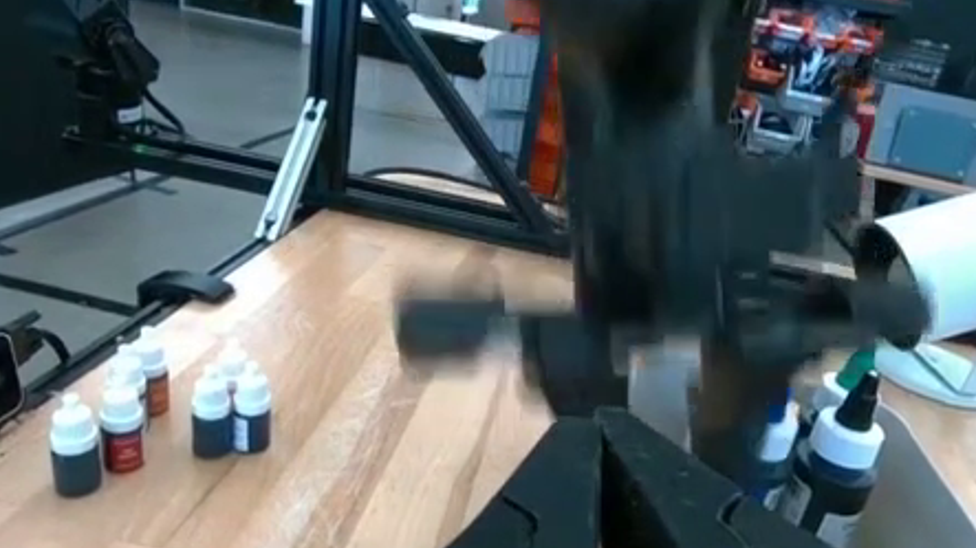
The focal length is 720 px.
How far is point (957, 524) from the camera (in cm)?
29.7
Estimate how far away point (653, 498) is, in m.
0.075
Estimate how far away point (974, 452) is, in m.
0.510
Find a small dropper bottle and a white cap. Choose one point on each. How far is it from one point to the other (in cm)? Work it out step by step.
Small dropper bottle: pixel (210, 441), depth ≈ 35.6 cm
White cap: pixel (73, 421), depth ≈ 31.1 cm
Difference in the image plane ≈ 4.4 cm
Depth difference = 35.6 - 31.1 = 4.5 cm
Straight-line distance = sqrt(difference in the image plane^2 + depth difference^2) = sqrt(4.4^2 + 4.5^2) = 6.3 cm
